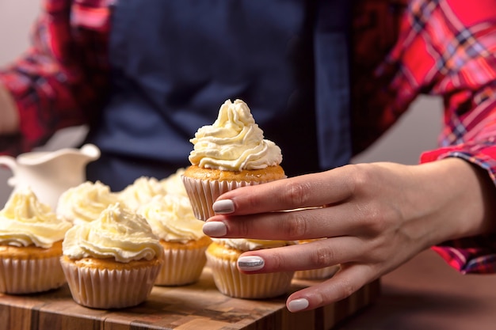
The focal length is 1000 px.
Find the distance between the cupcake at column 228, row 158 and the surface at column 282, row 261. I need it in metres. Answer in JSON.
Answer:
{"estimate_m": 0.087}
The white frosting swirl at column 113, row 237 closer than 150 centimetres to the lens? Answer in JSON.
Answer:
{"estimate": true}
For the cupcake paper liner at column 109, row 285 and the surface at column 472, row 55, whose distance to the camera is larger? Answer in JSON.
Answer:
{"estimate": "surface at column 472, row 55"}
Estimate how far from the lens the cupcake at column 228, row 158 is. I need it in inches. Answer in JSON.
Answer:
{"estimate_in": 26.4}
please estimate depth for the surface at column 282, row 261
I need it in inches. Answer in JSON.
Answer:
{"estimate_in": 24.6}
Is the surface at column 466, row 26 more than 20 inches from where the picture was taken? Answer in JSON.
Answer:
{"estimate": true}
